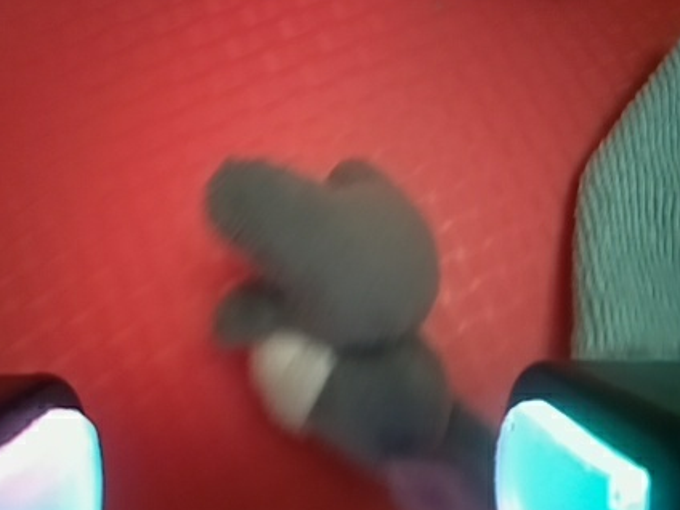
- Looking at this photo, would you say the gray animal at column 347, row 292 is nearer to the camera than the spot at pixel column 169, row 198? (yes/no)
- Yes.
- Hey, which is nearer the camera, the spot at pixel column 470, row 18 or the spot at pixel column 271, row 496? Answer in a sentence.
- Between the spot at pixel column 470, row 18 and the spot at pixel column 271, row 496, the one more in the foreground is the spot at pixel column 271, row 496.
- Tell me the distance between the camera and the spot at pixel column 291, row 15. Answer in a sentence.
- Along the camera's viewing axis, the spot at pixel column 291, row 15 is 18.0cm out.
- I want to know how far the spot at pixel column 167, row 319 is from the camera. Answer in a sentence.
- Judging by eye, the spot at pixel column 167, row 319 is 15.9cm from the camera.
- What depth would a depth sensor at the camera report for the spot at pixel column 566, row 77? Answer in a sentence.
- The spot at pixel column 566, row 77 appears at a camera distance of 19.0cm.
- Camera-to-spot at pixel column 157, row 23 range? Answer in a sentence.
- Judging by eye, the spot at pixel column 157, row 23 is 17.3cm from the camera.
